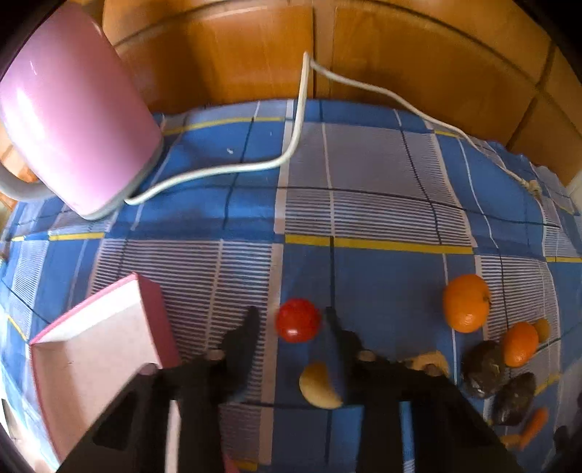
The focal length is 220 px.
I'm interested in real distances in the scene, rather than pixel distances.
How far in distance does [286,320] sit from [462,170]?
9.53 inches

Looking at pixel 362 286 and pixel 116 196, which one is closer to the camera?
pixel 362 286

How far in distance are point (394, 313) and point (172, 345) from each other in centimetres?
14.1

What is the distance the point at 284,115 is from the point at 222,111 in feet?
0.265

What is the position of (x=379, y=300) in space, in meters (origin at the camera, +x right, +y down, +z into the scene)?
(0.058, 0.030, 0.134)

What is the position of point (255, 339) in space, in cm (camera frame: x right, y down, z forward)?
(-1.5, 3.8, 9.4)

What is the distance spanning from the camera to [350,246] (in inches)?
5.90

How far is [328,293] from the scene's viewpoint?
0.448ft

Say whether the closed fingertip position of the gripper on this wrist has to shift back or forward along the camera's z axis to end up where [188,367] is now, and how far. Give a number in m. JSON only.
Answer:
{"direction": "back", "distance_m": 0.060}

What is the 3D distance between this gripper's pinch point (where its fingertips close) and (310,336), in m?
0.022

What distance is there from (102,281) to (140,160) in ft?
0.393

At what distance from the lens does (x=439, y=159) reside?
7.40 inches

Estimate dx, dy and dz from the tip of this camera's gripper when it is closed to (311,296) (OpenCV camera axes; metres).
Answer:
(0.014, -0.008, 0.005)

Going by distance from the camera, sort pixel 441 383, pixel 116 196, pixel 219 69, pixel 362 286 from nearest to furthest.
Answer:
pixel 441 383
pixel 362 286
pixel 116 196
pixel 219 69

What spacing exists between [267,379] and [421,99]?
368 mm

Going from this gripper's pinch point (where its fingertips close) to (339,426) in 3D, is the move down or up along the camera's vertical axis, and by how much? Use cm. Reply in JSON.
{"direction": "down", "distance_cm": 6.7}

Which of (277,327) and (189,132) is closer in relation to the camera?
(277,327)

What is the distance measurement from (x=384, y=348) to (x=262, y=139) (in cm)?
20.6

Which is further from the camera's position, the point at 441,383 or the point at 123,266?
the point at 123,266

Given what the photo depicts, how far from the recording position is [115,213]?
0.172 metres

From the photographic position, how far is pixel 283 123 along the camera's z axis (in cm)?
21.1

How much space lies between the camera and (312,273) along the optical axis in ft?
0.466

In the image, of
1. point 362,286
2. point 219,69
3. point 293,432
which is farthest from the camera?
point 219,69

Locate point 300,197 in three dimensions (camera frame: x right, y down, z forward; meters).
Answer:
(0.009, -0.042, 0.167)

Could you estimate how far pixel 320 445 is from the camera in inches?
3.72

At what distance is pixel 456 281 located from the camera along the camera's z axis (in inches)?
4.65

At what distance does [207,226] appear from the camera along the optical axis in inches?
6.18
